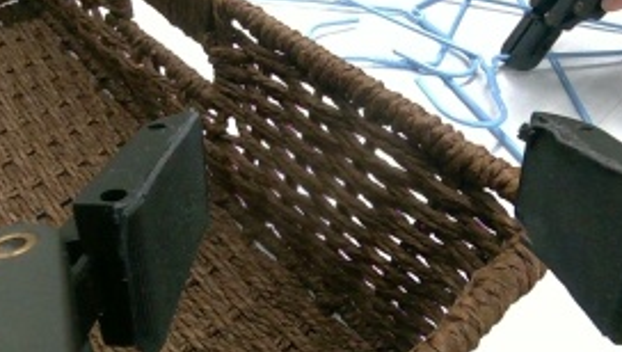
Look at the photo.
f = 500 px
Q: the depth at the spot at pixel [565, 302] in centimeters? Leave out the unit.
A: 23.9
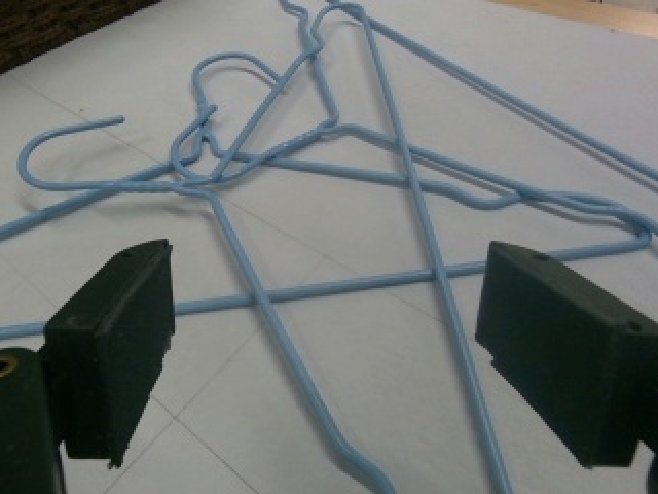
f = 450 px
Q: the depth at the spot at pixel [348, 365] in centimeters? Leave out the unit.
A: 17.0
